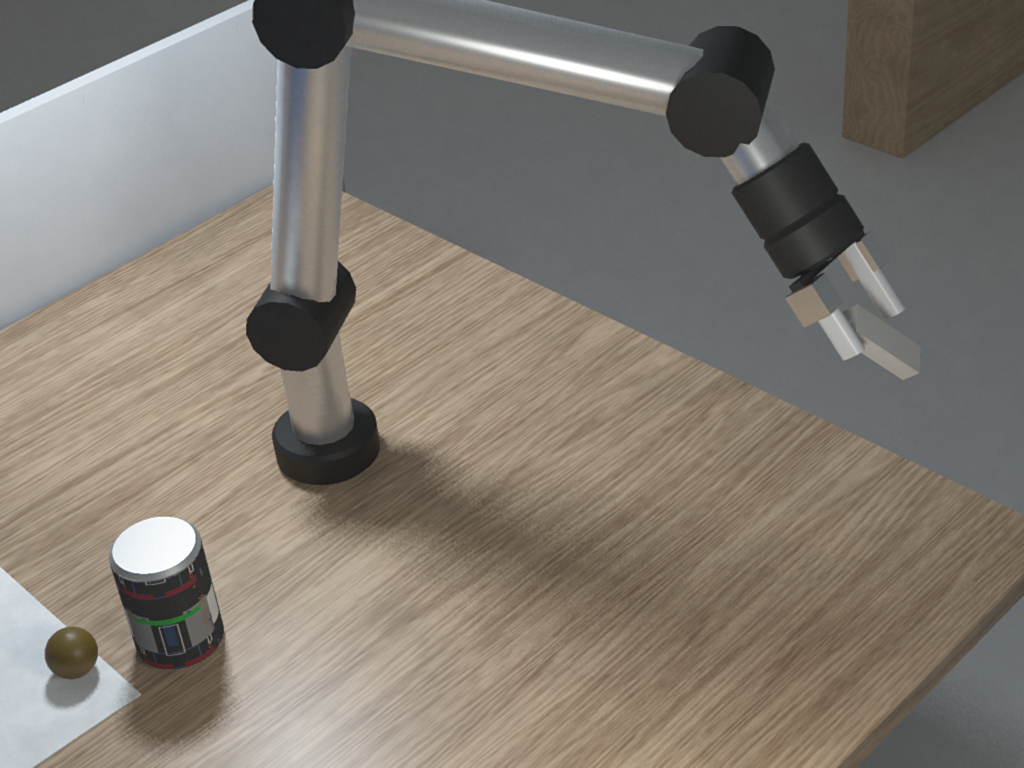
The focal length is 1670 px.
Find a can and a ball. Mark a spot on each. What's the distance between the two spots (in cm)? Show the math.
Can: pixel (167, 593), depth ~ 131.5 cm
Ball: pixel (71, 652), depth ~ 134.4 cm
Offset across the image ~ 9.8 cm
Depth offset = 134.4 - 131.5 = 2.9 cm
Distance = sqrt(offset across the image**2 + depth offset**2) = sqrt(9.8**2 + 2.9**2) = 10.2 cm
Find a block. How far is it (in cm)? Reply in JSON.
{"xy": [884, 343], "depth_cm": 133.4}
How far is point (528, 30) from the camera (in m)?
1.28
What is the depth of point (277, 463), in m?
1.57
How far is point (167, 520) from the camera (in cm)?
135.3
